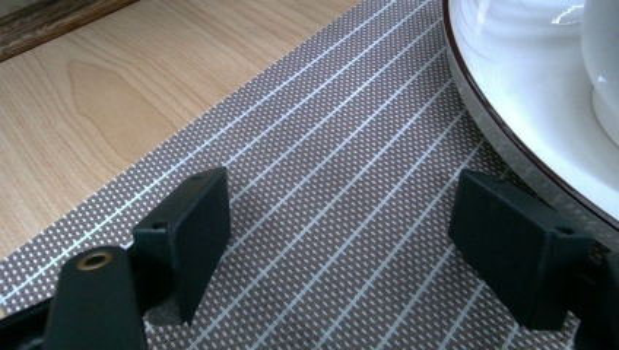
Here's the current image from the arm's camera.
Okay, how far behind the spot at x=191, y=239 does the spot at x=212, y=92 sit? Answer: 6.3cm.
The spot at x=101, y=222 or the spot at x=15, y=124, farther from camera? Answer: The spot at x=15, y=124.
